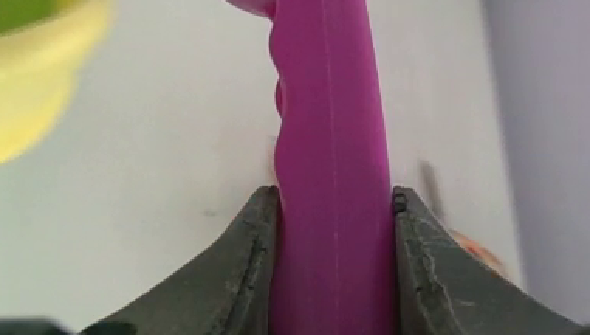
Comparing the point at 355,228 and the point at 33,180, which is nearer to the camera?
the point at 355,228

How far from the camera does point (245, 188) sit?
20.65 inches

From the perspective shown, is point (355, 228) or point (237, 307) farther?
point (355, 228)

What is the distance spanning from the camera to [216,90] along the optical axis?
51.9 cm

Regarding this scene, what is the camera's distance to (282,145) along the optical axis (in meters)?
0.132

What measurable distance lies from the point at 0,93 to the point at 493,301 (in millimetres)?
218

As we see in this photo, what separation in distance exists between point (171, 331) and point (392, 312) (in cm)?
5.3

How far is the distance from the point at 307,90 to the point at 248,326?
6.2 centimetres

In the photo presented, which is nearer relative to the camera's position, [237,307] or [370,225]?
[237,307]

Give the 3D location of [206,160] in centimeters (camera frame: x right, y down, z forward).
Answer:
(-6.4, -0.6, 49.9)

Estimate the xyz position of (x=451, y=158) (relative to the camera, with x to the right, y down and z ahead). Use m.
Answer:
(0.190, -0.011, 0.795)

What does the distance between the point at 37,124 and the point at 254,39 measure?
27.8 centimetres

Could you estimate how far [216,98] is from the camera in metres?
0.518

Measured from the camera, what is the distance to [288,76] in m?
0.137

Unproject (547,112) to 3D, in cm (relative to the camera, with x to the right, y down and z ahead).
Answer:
(36.6, -7.9, 93.6)

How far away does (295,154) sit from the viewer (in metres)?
0.130

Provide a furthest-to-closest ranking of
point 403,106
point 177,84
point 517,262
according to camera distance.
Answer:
point 517,262
point 403,106
point 177,84

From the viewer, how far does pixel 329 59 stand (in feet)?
0.450

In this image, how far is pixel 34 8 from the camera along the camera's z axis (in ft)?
1.074

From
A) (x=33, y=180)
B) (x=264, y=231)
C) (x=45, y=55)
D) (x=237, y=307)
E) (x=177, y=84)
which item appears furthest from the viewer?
(x=177, y=84)

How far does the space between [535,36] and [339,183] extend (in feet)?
3.021

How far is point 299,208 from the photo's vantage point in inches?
4.90

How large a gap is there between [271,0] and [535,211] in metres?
0.869
